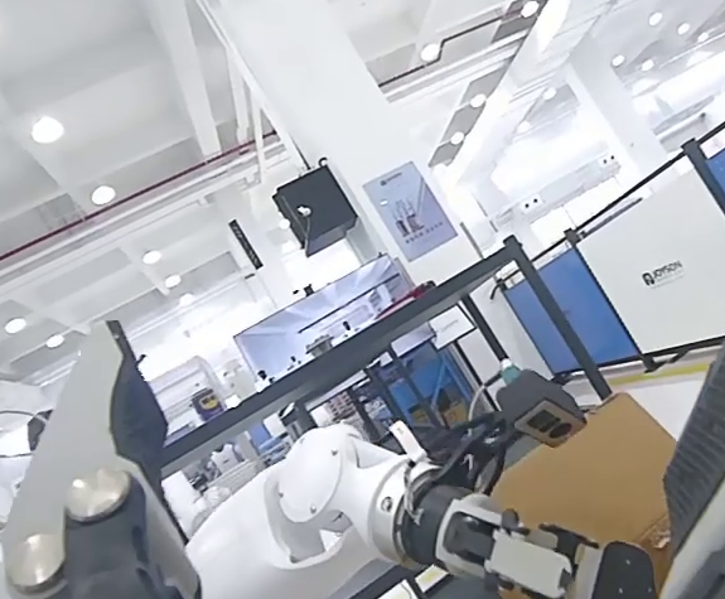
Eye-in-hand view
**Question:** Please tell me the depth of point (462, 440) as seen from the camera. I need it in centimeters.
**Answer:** Approx. 43 cm

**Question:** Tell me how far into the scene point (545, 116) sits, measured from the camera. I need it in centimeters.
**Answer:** Approx. 663 cm

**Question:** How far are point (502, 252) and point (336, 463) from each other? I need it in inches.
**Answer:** Approx. 26 in

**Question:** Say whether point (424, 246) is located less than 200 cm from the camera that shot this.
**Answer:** No

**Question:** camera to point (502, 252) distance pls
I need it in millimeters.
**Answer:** Approx. 1044 mm

